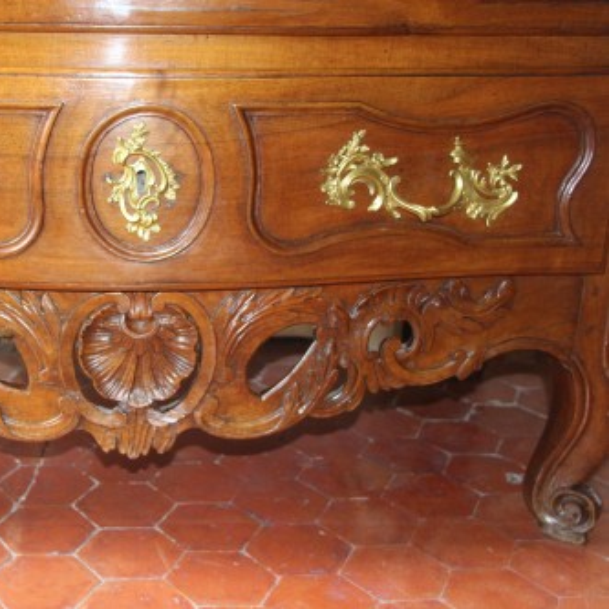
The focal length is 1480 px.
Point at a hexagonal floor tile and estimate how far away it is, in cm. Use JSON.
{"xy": [299, 549], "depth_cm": 191.7}
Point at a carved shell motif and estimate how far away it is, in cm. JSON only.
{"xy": [138, 352], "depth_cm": 171.3}
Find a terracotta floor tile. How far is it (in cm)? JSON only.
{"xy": [494, 591], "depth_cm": 183.7}
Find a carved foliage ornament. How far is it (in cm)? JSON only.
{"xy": [128, 352], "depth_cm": 171.6}
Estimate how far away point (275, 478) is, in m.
2.085
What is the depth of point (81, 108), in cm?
157.8
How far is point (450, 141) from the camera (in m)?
1.650
